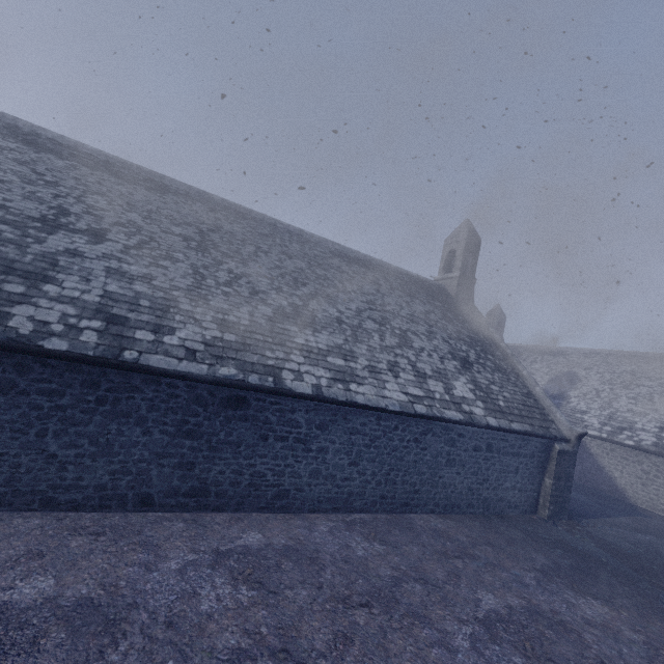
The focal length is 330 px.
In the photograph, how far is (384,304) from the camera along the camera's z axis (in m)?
13.2

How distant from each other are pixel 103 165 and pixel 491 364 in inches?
640

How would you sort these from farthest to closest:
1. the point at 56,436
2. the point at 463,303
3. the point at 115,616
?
the point at 463,303 > the point at 56,436 > the point at 115,616

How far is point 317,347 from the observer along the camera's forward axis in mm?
9352

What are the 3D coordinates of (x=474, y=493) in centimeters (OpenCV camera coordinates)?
(456, 515, 1060)

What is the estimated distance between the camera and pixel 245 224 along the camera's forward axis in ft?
42.3

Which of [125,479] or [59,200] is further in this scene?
[59,200]

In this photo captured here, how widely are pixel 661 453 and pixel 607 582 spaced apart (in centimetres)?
1265

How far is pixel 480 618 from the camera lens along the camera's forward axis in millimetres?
5766

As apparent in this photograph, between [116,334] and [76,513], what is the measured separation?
11.1 feet

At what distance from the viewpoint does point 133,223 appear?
960 cm

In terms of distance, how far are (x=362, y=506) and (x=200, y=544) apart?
431 cm

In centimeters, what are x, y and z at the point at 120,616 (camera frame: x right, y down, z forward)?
(-271, 366, 427)

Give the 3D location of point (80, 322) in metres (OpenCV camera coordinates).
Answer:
(-4.92, -0.19, 6.49)

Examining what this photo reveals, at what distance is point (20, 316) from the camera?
601 cm

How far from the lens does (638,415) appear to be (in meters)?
18.9

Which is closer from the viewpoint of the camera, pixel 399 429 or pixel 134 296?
pixel 134 296

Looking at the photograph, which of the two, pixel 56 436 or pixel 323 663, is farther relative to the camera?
pixel 56 436

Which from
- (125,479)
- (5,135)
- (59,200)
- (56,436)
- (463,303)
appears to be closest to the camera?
(56,436)

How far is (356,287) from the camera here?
1305 centimetres

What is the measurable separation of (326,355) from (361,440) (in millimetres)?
2455

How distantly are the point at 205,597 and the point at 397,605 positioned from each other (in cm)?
315

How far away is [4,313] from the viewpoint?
592 centimetres
